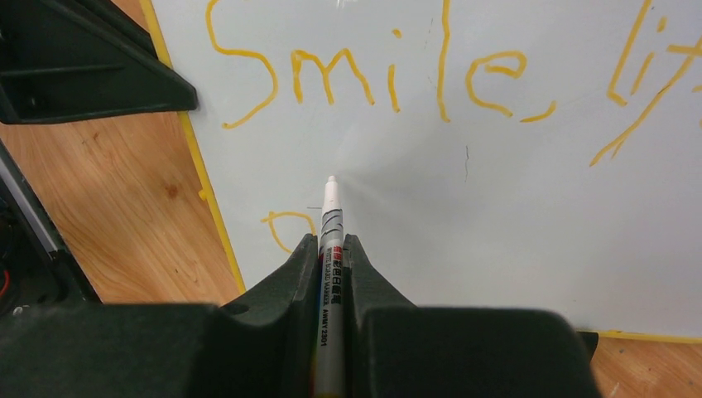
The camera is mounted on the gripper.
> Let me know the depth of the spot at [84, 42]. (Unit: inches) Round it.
6 in
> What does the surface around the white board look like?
It is light brown with a wood grain pattern.
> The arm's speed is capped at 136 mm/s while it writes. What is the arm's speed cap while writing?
136 mm/s
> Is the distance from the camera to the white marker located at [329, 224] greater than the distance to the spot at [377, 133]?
no
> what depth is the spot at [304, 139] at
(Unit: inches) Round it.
8 in
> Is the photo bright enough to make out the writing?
Yes, the scene is well lit and the writing is easy to see.
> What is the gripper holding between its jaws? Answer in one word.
Marker
